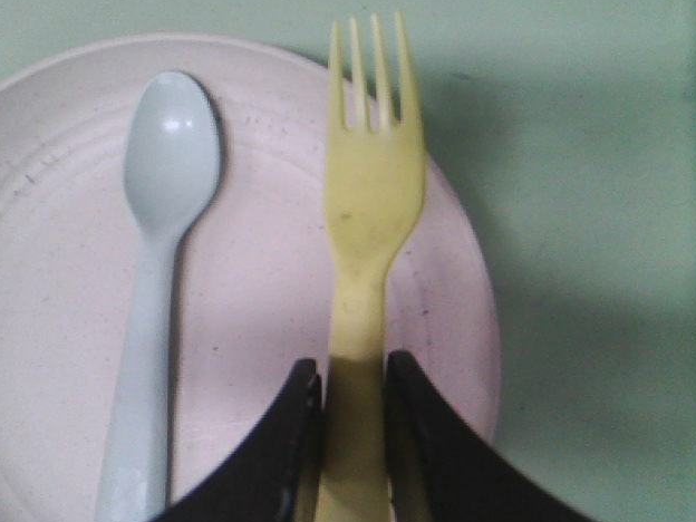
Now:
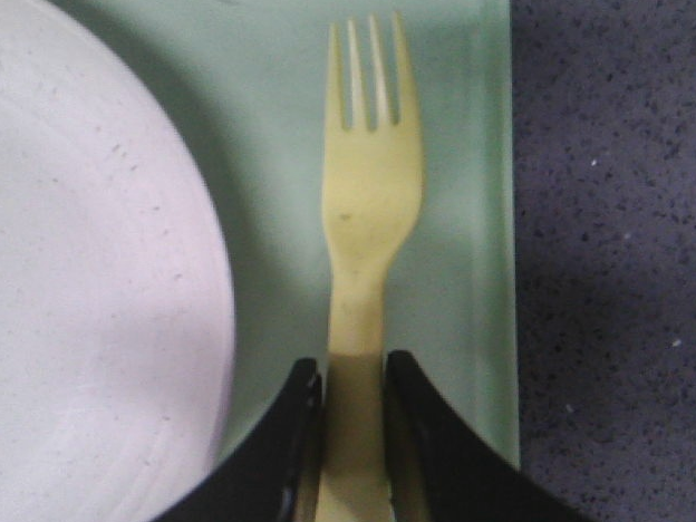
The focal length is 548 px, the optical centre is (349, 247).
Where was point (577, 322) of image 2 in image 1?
out of view
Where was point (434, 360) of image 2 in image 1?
[653, 400]
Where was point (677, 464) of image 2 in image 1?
out of view
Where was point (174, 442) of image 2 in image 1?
hidden
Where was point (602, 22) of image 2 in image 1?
out of view
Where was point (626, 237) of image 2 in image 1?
out of view
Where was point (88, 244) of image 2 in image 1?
hidden
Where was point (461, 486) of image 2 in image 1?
on the gripper
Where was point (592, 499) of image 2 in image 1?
out of view
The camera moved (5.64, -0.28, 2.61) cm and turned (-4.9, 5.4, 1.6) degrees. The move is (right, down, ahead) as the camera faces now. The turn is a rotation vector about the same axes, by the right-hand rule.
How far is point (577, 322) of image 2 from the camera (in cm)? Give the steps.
In image 1: out of view, so can't triangulate
Depth by eye ≈ 17.1 cm
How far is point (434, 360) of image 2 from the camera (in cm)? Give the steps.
In image 1: (653, 400)
Lens distortion: small
Without the rotation = (653, 400) rotated by (4.9, -5.4, -1.6) degrees = (587, 338)
Disparity in x = 587 - 434 = 153 px
Pixels from centre = 587 - 349 = 238 px
Depth = (focal length * move right - pixels from centre * move ahead) / disparity = (548 * 5.64 - 238 * 2.61) / 153 = (3090.72 - 621.18) / 153 = 2469.54 / 153 = 16.1 cm
